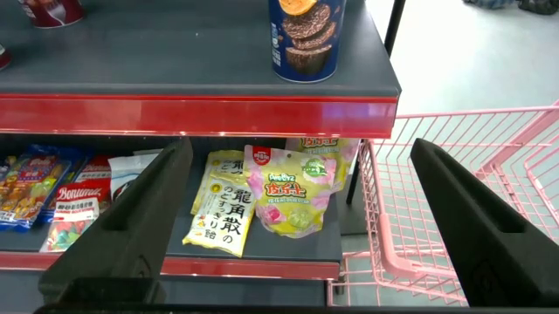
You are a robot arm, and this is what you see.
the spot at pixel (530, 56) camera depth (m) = 2.111
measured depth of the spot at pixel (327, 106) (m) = 0.265
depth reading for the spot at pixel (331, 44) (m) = 0.250
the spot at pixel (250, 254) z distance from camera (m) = 0.585
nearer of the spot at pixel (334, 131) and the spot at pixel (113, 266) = spot at pixel (113, 266)
